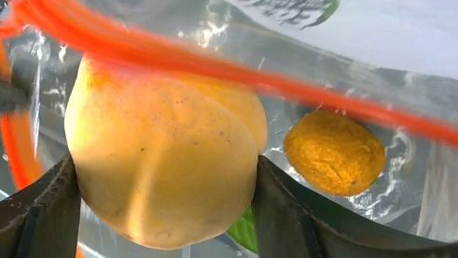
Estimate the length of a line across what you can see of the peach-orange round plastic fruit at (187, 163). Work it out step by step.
Actual span ≈ 6.6 cm
Edge pixels: (68, 143), (256, 176)
Span in the image = √((256 - 68)² + (176 - 143)²) = 191 px
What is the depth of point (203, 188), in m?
0.115
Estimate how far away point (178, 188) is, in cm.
11.4
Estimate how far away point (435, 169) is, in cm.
28.6
